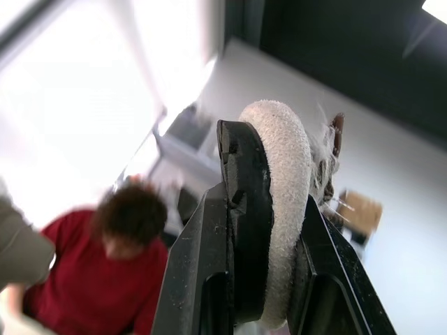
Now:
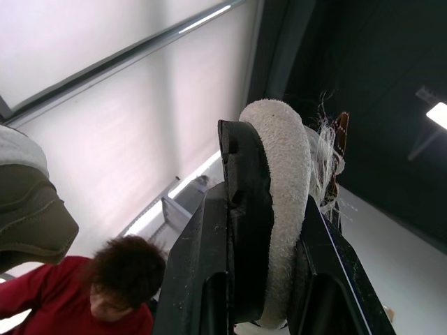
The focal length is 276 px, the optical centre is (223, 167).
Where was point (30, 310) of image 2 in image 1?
[54, 260]
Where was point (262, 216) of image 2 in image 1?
on the gripper
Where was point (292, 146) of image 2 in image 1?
on the gripper
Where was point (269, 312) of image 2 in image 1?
on the gripper
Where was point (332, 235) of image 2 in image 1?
on the gripper
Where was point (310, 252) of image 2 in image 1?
on the gripper
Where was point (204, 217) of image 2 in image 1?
on the gripper
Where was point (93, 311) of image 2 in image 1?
[109, 254]
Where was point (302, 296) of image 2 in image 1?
on the gripper
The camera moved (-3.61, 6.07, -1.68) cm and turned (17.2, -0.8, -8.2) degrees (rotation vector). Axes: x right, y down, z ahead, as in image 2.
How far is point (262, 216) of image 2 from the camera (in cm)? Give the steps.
Same point in image 1: it moves with the camera, so can't triangulate
Estimated depth ≈ 6.8 cm
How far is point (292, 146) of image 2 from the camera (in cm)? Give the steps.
Same point in image 1: it moves with the camera, so can't triangulate
Estimated depth ≈ 7.4 cm
